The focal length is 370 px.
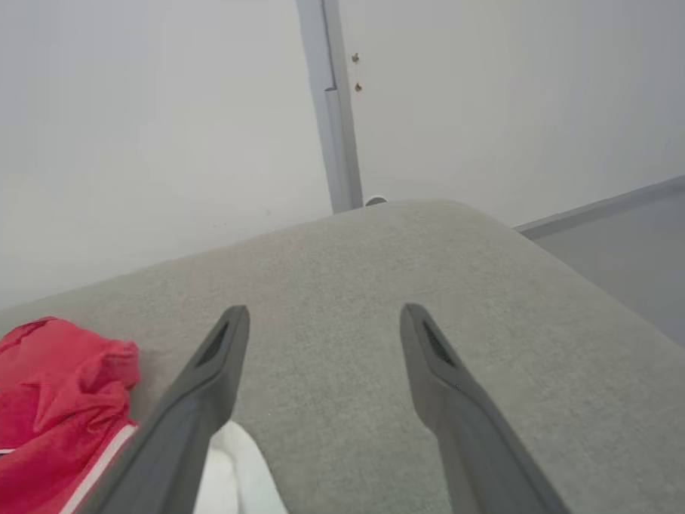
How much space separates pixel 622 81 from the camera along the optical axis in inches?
27.52

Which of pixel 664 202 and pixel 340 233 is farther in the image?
pixel 664 202

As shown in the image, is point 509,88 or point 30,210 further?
point 509,88

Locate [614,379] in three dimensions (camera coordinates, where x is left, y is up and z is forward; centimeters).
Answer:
(-15.5, -7.0, 22.2)

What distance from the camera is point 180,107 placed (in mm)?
436

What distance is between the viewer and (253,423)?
205 millimetres

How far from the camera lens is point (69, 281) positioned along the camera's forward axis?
49.3 centimetres

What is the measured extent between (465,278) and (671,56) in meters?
0.770

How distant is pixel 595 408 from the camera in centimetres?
20.7

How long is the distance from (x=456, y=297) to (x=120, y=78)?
41.9cm

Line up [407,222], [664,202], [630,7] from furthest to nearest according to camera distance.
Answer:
[664,202] → [630,7] → [407,222]

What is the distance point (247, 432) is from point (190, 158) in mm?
381

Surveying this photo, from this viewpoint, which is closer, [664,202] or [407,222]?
[407,222]

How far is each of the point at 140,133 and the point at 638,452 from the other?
522 millimetres

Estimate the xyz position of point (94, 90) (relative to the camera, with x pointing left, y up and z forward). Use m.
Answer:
(0.277, 0.186, 0.391)

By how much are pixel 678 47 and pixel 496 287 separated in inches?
30.63

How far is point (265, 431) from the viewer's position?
0.657ft

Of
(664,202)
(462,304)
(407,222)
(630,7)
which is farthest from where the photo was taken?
(664,202)

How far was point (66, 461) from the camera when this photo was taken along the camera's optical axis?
0.579 ft

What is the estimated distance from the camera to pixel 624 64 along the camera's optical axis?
681 millimetres

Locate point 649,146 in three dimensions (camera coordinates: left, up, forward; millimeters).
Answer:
(-652, 235, 823)

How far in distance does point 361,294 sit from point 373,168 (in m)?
0.382

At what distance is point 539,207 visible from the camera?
2.656 ft
